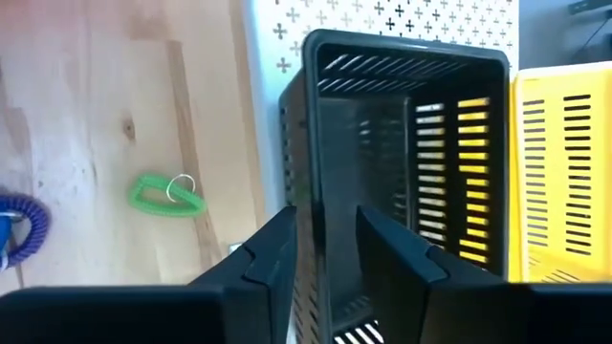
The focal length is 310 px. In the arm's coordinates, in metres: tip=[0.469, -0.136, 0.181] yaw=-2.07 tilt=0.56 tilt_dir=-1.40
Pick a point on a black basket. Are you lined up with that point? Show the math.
Black basket: at (394, 101)
Where the gripper would land: (222, 186)
Offset right in the picture ≈ 0.073 m
Offset up in the picture ≈ 0.058 m
Picture right, in the arm's axes = (cos(yaw), sin(yaw)) = (cos(-2.07), sin(-2.07)) = (-0.479, -0.878)
Picture up, in the arm's axes = (-sin(yaw), cos(yaw)) = (0.878, -0.479)
Move = offset right × picture right + offset up × picture up = 0.073 × (-0.479, -0.878) + 0.058 × (0.878, -0.479) = (0.016, -0.092) m
Goal = tip + move = (0.469, -0.136) + (0.016, -0.092) = (0.485, -0.228) m
Distance to move = √(0.016² + (-0.092)²) = 0.093 m
Lined up (within 0.02 m)? 0.093 ≥ 0.02, so no
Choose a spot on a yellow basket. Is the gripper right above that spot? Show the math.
Yellow basket: at (561, 115)
Where the gripper would land: (222, 186)
Offset right in the picture ≈ 0.200 m
Offset up in the picture ≈ 0.055 m
Picture right, in the arm's axes = (cos(yaw), sin(yaw)) = (cos(-2.07), sin(-2.07)) = (-0.479, -0.878)
Picture up, in the arm's axes = (-sin(yaw), cos(yaw)) = (0.878, -0.479)
Move = offset right × picture right + offset up × picture up = 0.200 × (-0.479, -0.878) + 0.055 × (0.878, -0.479) = (-0.048, -0.202) m
Goal = tip + move = (0.469, -0.136) + (-0.048, -0.202) = (0.421, -0.338) m
Distance to move = √((-0.048)² + (-0.202)²) = 0.208 m
Lined up (within 0.02 m)? 0.208 ≥ 0.02, so no
